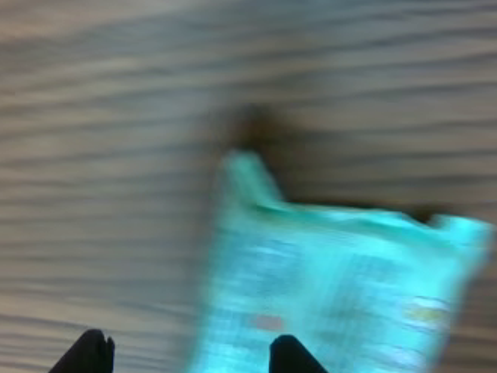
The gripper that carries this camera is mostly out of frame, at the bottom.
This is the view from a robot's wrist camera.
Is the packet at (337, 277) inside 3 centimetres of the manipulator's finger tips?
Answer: No
